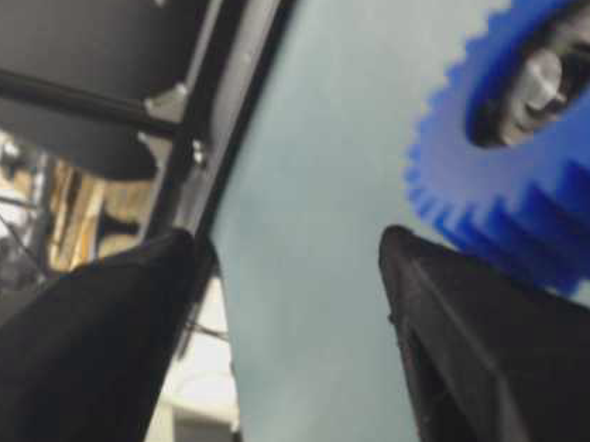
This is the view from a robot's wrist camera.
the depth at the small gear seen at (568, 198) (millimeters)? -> Maybe 119 mm.
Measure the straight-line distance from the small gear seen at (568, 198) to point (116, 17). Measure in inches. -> Looks like 65.0 in.
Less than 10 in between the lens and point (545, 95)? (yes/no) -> Yes.
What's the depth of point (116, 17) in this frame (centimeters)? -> It's 168.7 cm away.
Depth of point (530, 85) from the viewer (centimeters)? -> I'd say 14.4 cm.
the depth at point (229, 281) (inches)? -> Around 22.4 in.
